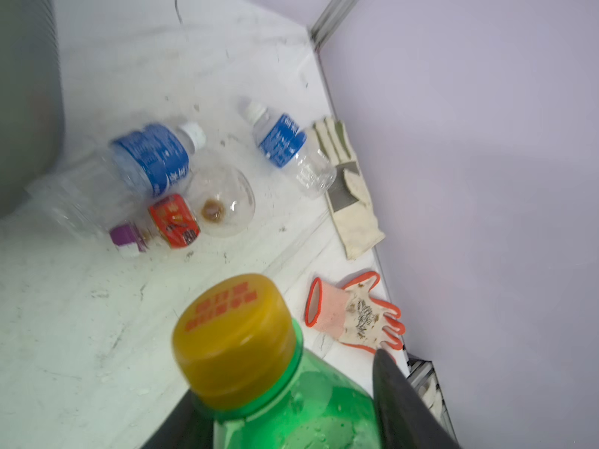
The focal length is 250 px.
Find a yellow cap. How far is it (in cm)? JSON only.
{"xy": [233, 337], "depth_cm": 6.2}
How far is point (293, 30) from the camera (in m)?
0.526
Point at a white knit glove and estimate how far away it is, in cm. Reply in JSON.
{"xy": [347, 195], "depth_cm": 48.8}
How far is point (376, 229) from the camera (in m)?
0.522
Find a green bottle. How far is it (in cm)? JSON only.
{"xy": [277, 399], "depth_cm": 6.8}
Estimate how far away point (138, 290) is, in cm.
26.2
